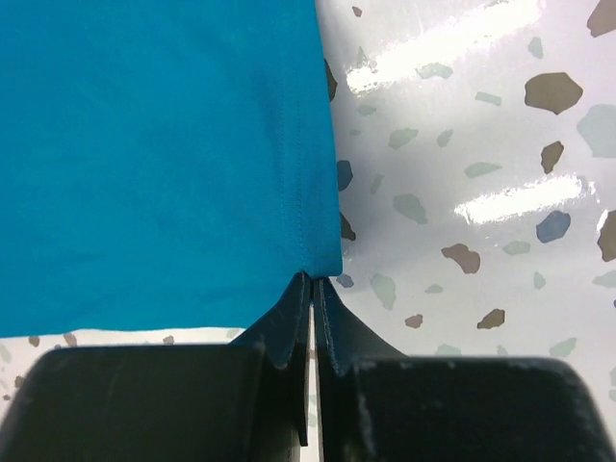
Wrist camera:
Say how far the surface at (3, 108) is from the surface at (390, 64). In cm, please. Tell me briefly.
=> 22.9cm or so.
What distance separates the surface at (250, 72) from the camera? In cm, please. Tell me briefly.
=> It's 17.5cm away.
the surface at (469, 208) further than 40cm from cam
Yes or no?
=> no
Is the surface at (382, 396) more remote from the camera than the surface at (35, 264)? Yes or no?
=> no
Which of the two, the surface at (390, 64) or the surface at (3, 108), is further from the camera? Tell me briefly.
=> The more distant is the surface at (3, 108).
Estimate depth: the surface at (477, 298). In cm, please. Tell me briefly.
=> Maybe 18.8cm.
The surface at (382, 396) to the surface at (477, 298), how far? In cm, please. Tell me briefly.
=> About 17.4cm, straight-line.
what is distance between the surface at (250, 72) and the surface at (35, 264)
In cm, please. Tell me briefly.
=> About 20.2cm apart.
